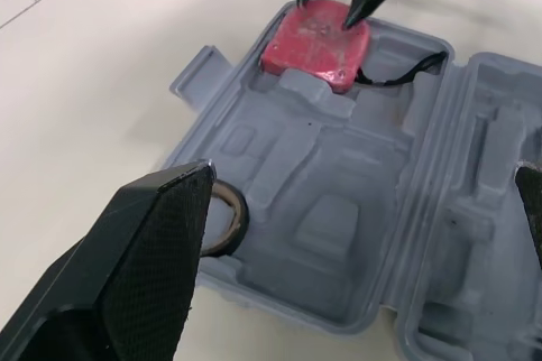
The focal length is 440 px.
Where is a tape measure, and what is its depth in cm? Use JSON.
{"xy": [317, 44], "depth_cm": 27.7}
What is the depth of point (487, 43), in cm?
31.9
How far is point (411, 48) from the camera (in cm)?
29.3
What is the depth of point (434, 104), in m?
0.26
